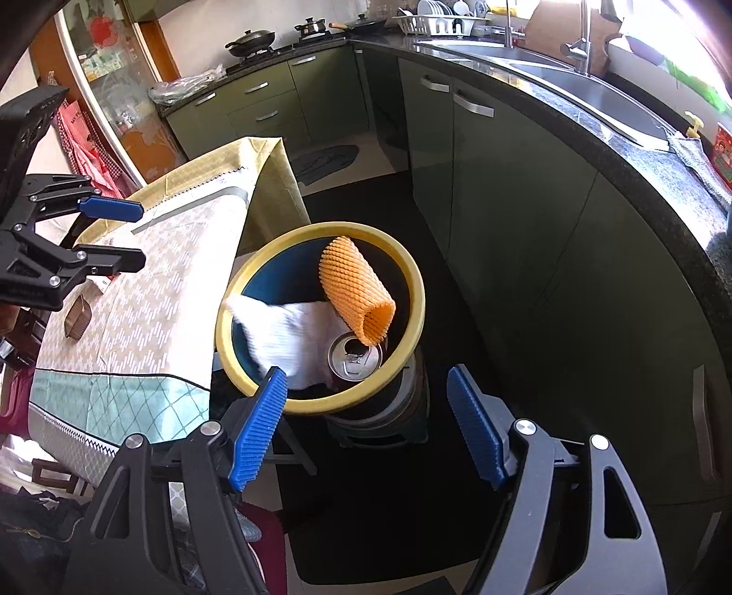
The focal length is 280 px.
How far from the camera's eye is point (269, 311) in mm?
318

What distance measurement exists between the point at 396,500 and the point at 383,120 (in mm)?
1566

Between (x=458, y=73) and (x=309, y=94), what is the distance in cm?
138.1

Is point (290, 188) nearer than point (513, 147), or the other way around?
point (513, 147)

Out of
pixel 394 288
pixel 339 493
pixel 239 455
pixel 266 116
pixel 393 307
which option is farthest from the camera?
pixel 266 116

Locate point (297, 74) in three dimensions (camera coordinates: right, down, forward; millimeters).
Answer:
(-390, -1348, 1239)

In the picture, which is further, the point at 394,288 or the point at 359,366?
the point at 394,288

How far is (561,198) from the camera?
0.292 m

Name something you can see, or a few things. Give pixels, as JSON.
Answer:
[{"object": "dish rack", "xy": [435, 23]}, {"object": "dark curved worktop", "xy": [641, 151]}]

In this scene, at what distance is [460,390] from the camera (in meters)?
0.098

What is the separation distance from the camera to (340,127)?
1.625m

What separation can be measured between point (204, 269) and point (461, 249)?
69.9 cm

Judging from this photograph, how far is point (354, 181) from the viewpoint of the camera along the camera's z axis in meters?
1.474

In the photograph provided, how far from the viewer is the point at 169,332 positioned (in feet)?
0.785

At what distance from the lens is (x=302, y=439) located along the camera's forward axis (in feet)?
2.638

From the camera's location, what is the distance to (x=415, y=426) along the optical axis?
0.613m

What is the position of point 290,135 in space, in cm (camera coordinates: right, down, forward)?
(-48.1, -110.0, 159.6)

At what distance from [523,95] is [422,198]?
79.0cm
